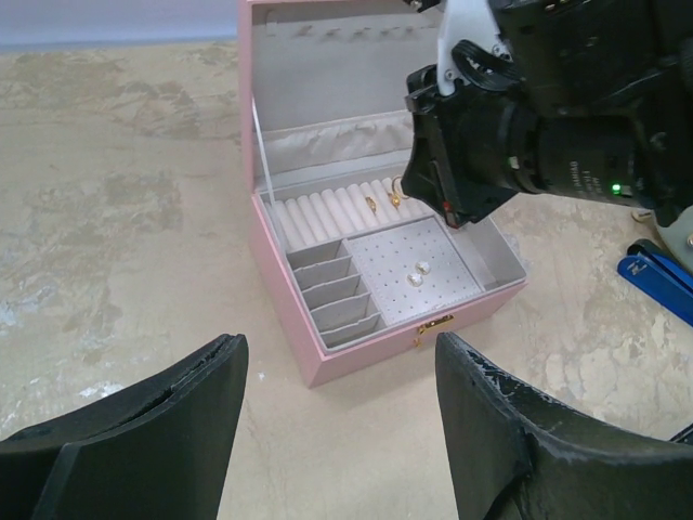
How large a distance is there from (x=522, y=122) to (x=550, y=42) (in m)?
0.068

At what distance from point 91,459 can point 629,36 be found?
201mm

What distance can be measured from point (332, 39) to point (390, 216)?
0.175 m

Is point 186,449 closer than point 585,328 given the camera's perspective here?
Yes

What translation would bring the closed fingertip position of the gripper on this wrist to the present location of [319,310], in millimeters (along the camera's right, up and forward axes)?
(-20, -16, 247)

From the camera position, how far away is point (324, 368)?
39.5cm

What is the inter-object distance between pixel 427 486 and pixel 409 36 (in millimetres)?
399

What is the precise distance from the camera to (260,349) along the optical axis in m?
0.443

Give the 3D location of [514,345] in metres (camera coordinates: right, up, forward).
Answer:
(0.187, -0.094, 0.508)

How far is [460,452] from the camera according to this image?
0.363 ft

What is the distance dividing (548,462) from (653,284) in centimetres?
64.2

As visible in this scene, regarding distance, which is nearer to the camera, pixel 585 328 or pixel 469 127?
pixel 469 127

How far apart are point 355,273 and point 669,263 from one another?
449mm

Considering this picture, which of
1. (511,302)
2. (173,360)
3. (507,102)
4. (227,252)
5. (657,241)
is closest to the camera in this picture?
(507,102)

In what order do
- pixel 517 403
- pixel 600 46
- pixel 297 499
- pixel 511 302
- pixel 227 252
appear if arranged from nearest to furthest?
1. pixel 517 403
2. pixel 600 46
3. pixel 297 499
4. pixel 227 252
5. pixel 511 302

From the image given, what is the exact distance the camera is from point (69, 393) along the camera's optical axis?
1.273ft

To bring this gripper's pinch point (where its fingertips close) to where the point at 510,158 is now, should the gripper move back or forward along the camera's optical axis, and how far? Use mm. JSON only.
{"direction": "forward", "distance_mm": 93}

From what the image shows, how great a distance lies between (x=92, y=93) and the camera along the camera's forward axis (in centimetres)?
56.0

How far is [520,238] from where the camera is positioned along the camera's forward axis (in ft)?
1.945

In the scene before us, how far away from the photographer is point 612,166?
7.81 inches

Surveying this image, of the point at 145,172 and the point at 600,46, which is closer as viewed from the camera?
the point at 600,46

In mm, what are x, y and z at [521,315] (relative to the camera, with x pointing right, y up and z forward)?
(203, -65, 530)

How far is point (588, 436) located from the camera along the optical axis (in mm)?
67

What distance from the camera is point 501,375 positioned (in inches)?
4.05

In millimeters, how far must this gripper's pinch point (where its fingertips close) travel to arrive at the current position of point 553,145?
147

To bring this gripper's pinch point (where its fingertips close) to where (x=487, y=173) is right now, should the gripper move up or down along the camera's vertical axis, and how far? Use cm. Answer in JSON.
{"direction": "up", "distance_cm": 7.6}

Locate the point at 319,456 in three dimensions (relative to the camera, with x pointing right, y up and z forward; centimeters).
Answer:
(-2.3, -17.1, 40.4)
